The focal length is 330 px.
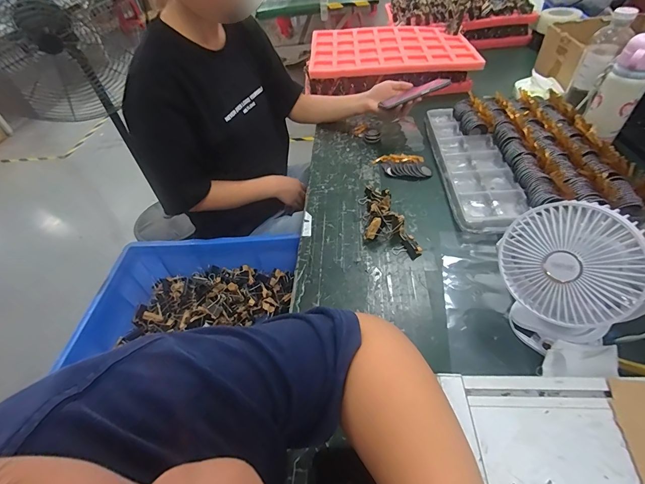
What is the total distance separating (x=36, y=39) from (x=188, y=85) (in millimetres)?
801

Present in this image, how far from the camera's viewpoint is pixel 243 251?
79.2cm

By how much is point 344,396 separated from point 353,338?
1.81 inches

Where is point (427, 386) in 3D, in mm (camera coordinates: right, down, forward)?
(79, 109, 252)

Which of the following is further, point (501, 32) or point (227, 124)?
point (501, 32)

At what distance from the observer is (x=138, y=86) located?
0.64 m

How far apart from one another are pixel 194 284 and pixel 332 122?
56.7 centimetres

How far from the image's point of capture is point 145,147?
2.280 feet

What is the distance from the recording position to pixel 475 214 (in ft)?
2.05

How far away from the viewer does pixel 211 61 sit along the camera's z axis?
27.83 inches

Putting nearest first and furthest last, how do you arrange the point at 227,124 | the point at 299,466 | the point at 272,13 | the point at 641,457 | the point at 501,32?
the point at 641,457, the point at 299,466, the point at 227,124, the point at 501,32, the point at 272,13

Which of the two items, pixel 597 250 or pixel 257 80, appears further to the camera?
pixel 257 80

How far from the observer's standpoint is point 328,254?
2.011 feet

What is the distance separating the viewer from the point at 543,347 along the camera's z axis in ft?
1.45

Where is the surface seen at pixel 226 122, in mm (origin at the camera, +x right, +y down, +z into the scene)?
(-212, -264, 739)

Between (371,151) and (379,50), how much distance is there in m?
0.44

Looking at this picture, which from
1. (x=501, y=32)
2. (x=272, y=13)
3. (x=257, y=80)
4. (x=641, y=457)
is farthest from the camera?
(x=272, y=13)

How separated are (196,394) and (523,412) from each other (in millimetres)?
258

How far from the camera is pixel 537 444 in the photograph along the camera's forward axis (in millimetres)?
260

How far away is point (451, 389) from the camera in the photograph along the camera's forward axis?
0.970ft

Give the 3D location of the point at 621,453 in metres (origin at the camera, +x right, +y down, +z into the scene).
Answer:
(0.225, 0.159, 0.252)

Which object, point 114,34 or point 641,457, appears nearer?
point 641,457

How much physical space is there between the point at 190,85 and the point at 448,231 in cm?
59.1
